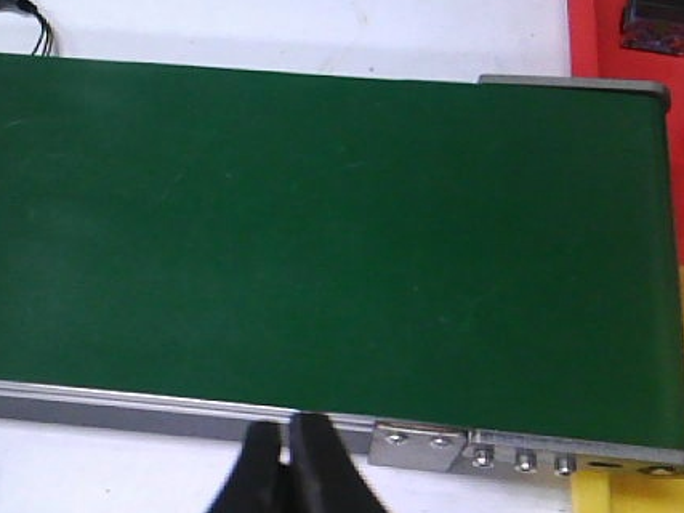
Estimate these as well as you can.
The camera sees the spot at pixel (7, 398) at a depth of 29.9 centimetres.
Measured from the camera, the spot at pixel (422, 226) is 31.8 centimetres away.
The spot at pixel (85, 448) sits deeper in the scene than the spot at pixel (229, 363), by 5.2 centimetres.
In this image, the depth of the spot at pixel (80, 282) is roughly 30.5 centimetres.
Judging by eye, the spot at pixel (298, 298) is 30.4 centimetres from the camera.
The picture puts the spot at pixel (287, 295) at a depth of 30.5 centimetres.
